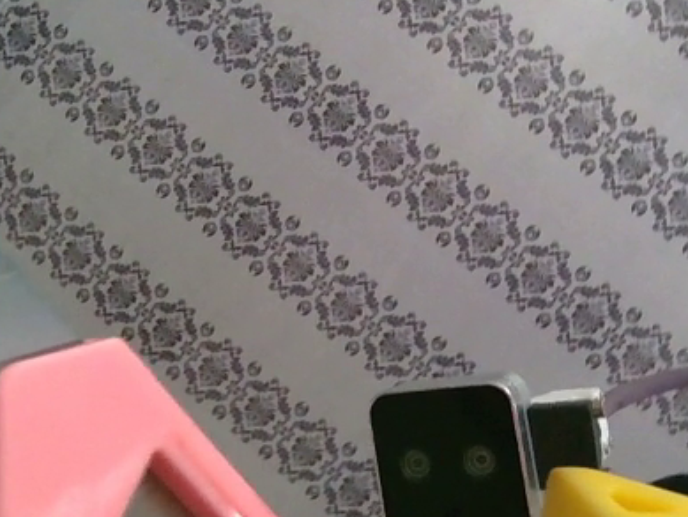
Q1. Drag the pink handle @ (80, 420) horizontally toward the nearest side edge of the frame. Which of its sides is at the back, left or right?
A1. Right.

Q2. Which way should the wrist camera pan, left or right, to bring the pink handle @ (80, 420) to the middle of the image?
A2. Left.

